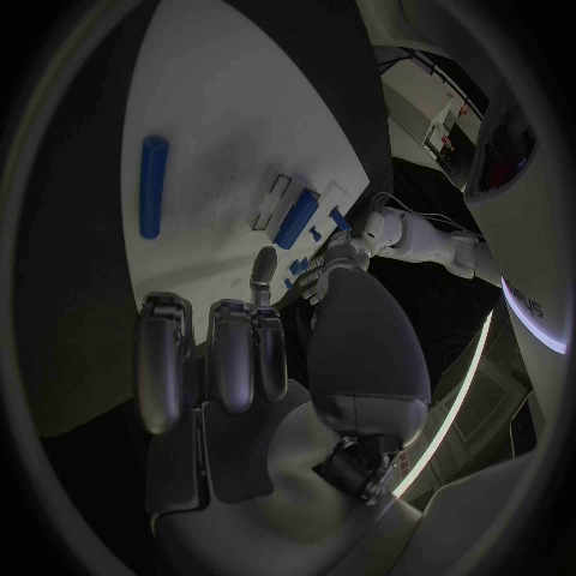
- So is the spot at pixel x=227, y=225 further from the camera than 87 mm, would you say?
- yes
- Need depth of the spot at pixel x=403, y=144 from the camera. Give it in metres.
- About 0.908 m.
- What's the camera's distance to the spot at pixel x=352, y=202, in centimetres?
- It's 32.4 cm away.
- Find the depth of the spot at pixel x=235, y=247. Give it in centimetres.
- Maybe 18.3 cm.
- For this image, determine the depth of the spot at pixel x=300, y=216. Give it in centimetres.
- It's about 17.3 cm away.
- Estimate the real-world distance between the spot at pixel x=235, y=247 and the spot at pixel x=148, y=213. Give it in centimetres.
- Around 11.4 cm.
